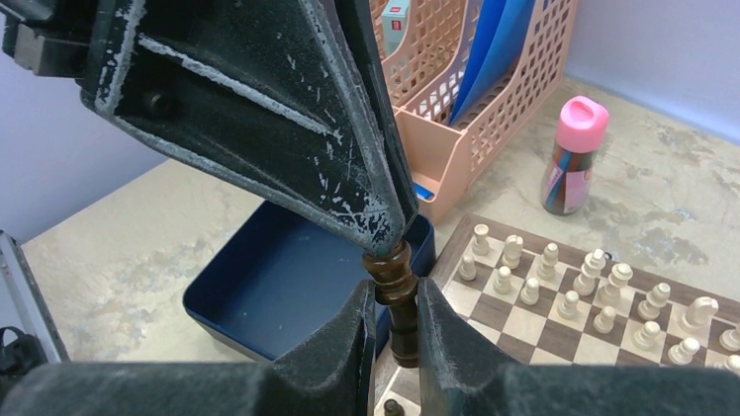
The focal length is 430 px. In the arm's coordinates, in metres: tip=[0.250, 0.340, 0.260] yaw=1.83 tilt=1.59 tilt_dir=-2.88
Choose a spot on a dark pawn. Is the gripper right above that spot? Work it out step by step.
Dark pawn: at (395, 414)
Going straight down, the gripper lands at: (397, 287)
Offset right in the picture ≈ -0.029 m
Offset up in the picture ≈ 0.025 m (measured parallel to the ground, though from here the point appears below the landing spot)
Picture right, in the arm's axes = (cos(yaw), sin(yaw)) = (cos(1.83), sin(1.83)) = (-0.256, 0.967)
Picture up, in the arm's axes = (-sin(yaw), cos(yaw)) = (-0.967, -0.256)
Move = offset right × picture right + offset up × picture up = -0.029 × (-0.256, 0.967) + 0.025 × (-0.967, -0.256) = (-0.017, -0.034) m
New position = tip + move = (0.250, 0.340) + (-0.017, -0.034) = (0.233, 0.306) m
Distance to move = √((-0.017)² + (-0.034)²) = 0.038 m
Lined up (within 0.02 m)? 0.038 ≥ 0.02, so no
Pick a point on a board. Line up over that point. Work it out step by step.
Board: at (540, 338)
Going straight down, the gripper lands at: (397, 287)
Offset right in the picture ≈ 0.094 m
Offset up in the picture ≈ 0.086 m (measured parallel to the ground, though from here the point appears below the landing spot)
Picture right, in the arm's axes = (cos(yaw), sin(yaw)) = (cos(1.83), sin(1.83)) = (-0.256, 0.967)
Picture up, in the arm's axes = (-sin(yaw), cos(yaw)) = (-0.967, -0.256)
Move = offset right × picture right + offset up × picture up = 0.094 × (-0.256, 0.967) + 0.086 × (-0.967, -0.256) = (-0.107, 0.069) m
New position = tip + move = (0.250, 0.340) + (-0.107, 0.069) = (0.143, 0.409) m
Distance to move = √((-0.107)² + 0.069²) = 0.127 m
Lined up before the move (within 0.02 m)? 0.127 ≥ 0.02, so no
